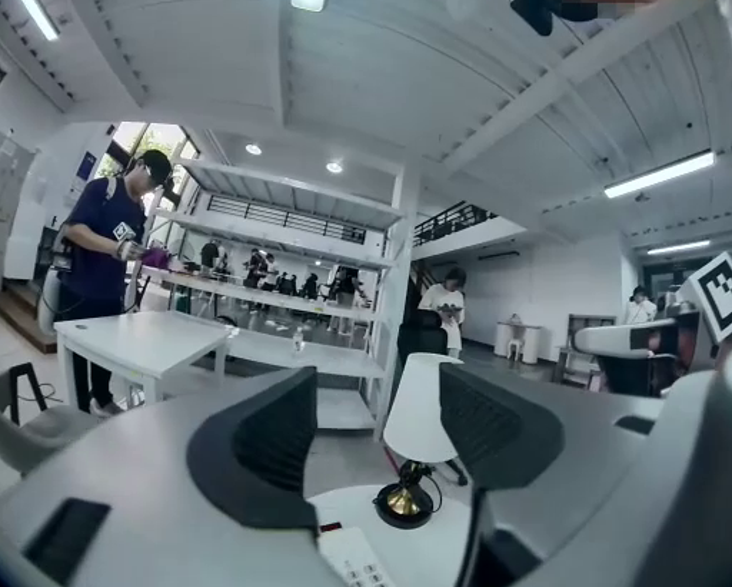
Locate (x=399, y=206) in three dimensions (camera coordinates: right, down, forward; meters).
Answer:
(0.339, -0.881, 2.065)

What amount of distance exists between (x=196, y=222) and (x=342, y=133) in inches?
66.32

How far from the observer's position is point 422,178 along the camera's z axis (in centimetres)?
239.4

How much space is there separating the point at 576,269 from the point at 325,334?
5.108 m

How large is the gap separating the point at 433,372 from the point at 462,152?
2.383 metres

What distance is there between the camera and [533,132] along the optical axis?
1.366 metres

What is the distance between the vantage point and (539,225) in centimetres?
283.9

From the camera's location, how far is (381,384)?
5.451ft

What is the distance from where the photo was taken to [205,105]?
1.525 metres

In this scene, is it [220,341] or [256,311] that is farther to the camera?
[256,311]

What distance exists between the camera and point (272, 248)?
187.9cm

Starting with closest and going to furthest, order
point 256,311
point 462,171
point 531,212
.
point 462,171 < point 531,212 < point 256,311

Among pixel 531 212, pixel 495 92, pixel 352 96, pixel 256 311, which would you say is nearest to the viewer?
pixel 495 92

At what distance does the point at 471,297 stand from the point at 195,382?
610.5 cm

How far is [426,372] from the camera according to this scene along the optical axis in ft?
1.195

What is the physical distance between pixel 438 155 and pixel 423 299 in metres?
1.703

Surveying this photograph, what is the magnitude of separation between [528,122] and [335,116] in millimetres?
1916

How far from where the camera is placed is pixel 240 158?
6047mm

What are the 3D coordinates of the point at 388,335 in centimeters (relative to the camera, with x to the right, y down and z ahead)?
(18.8, 36.6, 185.9)

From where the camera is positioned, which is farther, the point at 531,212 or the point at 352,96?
the point at 531,212

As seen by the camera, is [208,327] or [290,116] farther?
[290,116]

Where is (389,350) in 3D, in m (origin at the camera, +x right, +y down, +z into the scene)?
(0.173, 0.426, 1.608)

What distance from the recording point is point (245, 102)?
62.73 inches
